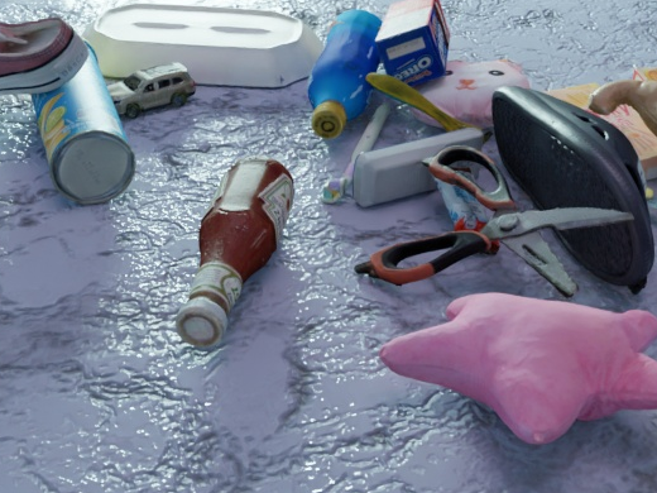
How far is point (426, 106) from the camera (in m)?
1.063
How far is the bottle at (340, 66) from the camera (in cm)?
114.4
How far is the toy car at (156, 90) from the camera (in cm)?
112.2
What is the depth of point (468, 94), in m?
1.132
